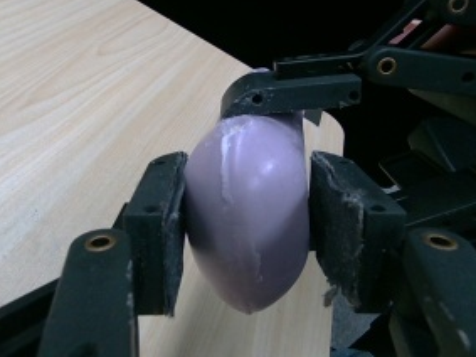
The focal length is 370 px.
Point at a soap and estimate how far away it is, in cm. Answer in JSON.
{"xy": [249, 206], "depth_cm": 7.9}
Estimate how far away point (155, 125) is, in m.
0.303
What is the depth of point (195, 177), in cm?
8.8
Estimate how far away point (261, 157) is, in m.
0.081
